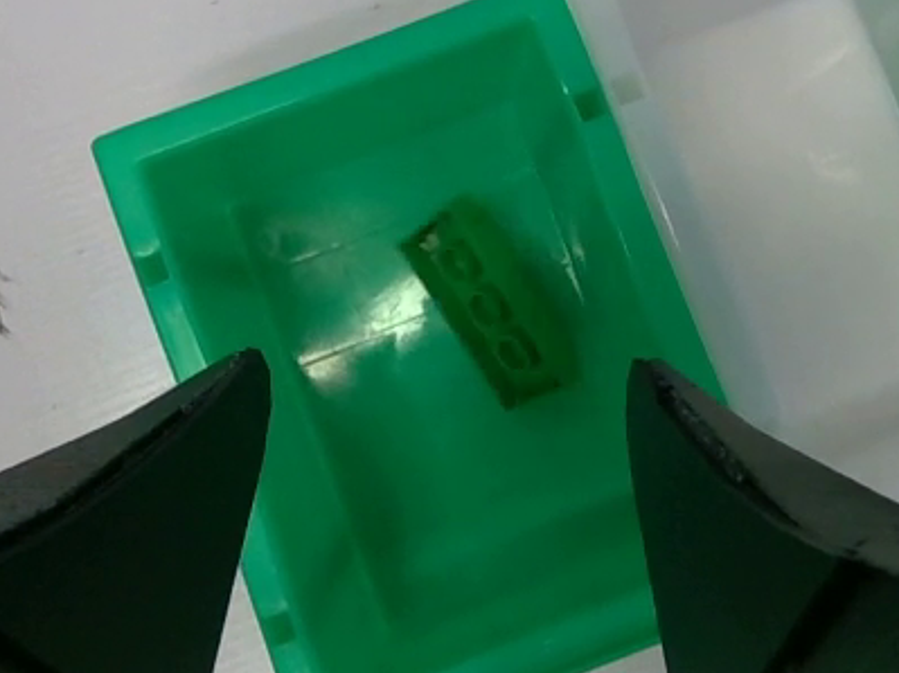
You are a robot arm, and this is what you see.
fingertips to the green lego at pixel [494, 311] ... 12.2 centimetres
